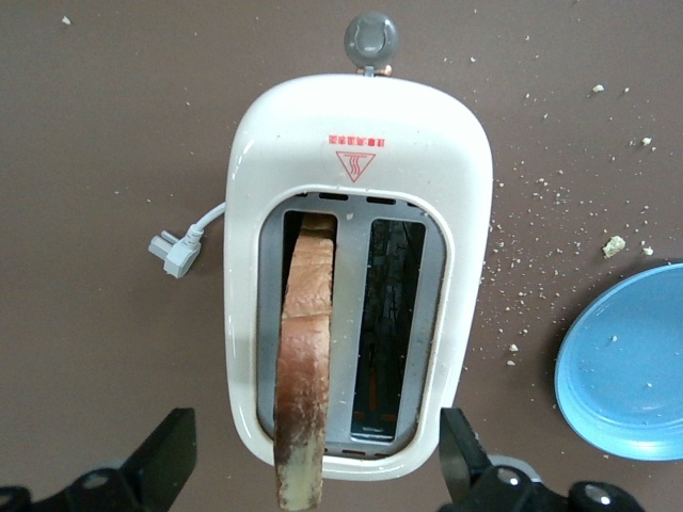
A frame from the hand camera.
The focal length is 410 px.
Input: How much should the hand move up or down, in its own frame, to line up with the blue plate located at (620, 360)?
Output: down by 0.047 m
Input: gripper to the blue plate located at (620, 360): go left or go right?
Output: right
